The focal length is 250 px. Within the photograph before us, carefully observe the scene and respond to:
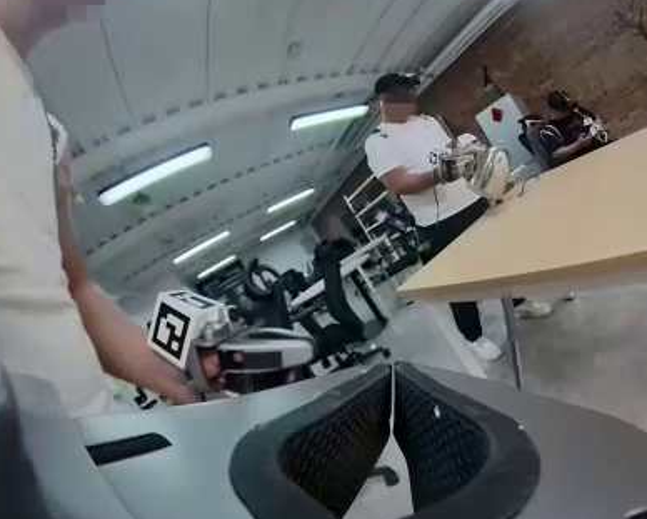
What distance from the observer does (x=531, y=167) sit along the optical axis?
198.8 cm

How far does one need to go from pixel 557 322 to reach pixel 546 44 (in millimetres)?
2968

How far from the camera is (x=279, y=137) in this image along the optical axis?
3415 mm

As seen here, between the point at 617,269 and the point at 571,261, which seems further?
the point at 571,261

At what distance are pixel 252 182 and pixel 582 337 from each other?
462.3 centimetres

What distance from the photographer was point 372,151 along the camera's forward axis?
115.3 cm

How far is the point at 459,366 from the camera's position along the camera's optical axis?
1196mm

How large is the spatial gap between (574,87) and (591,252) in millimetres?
3099

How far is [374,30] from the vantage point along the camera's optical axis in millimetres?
2022

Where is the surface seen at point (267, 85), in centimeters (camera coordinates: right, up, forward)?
(-64.3, 172.8, 230.3)

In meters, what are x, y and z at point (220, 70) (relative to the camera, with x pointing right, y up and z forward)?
(-0.939, 1.535, 1.831)

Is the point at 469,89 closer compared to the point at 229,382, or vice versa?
the point at 229,382

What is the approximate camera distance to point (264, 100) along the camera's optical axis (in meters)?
2.370

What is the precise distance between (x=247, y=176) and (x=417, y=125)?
3.404 meters

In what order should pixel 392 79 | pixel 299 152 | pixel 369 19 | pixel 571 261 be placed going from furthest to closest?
pixel 299 152 > pixel 369 19 > pixel 392 79 > pixel 571 261

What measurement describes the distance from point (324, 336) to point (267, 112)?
2347mm

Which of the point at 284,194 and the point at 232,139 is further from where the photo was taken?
the point at 284,194

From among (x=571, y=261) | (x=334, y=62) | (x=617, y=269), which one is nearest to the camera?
(x=617, y=269)

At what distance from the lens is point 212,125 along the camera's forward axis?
2314mm

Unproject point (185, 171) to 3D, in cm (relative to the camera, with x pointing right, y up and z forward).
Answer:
(-176.2, 106.5, 303.5)

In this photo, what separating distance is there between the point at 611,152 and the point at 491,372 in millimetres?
1069

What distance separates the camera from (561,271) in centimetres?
25.8

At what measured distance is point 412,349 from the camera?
170.1 cm
